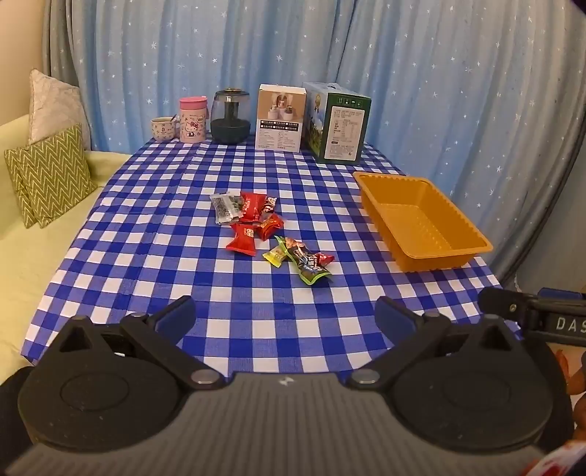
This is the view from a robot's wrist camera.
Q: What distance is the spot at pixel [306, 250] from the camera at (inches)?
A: 16.3 inches
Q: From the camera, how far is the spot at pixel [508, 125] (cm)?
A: 80.2 centimeters
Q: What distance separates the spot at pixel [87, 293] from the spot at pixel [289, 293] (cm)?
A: 30.3 centimeters
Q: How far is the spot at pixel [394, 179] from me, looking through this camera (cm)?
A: 58.8 centimeters
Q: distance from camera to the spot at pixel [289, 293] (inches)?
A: 14.9 inches
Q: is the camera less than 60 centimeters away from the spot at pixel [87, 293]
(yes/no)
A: yes
